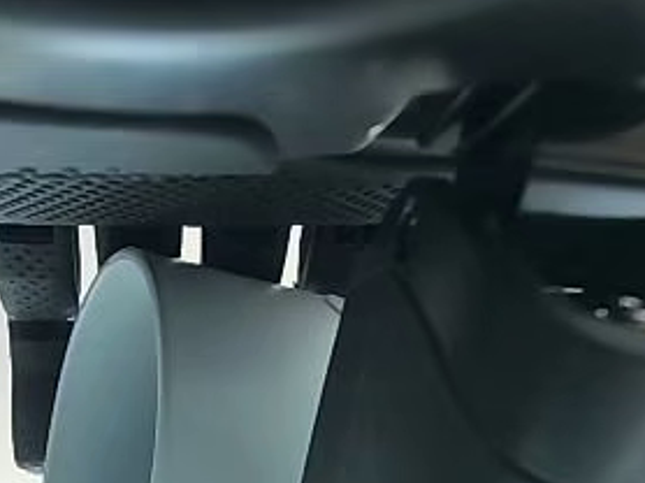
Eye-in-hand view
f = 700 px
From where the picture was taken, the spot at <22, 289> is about 5.5 in away.
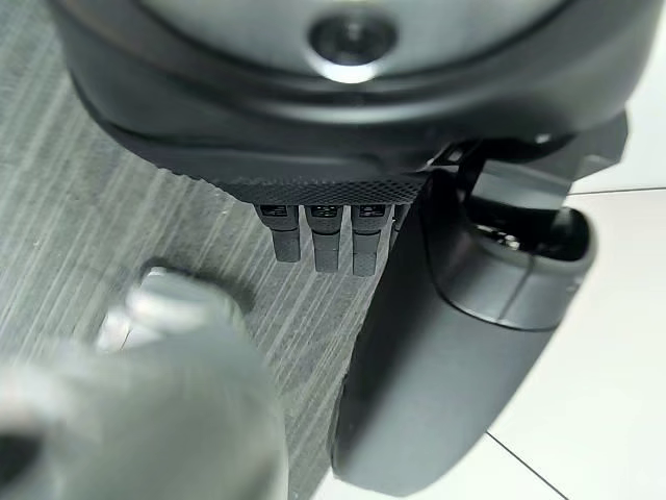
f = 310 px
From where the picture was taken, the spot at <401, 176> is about 3.1 in away.
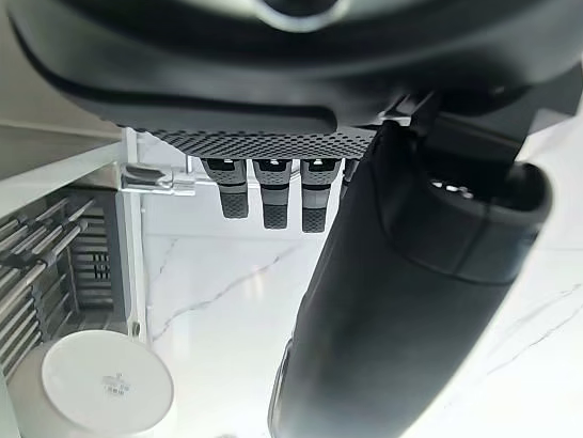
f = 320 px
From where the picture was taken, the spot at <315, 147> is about 4.4 in away.
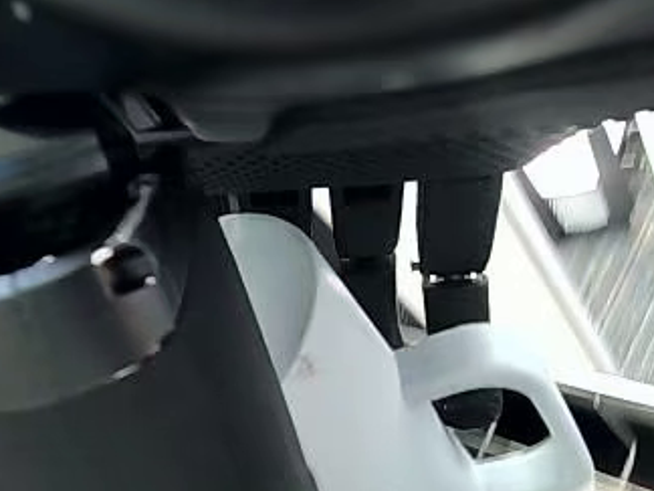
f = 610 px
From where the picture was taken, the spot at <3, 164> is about 2.5 in away.
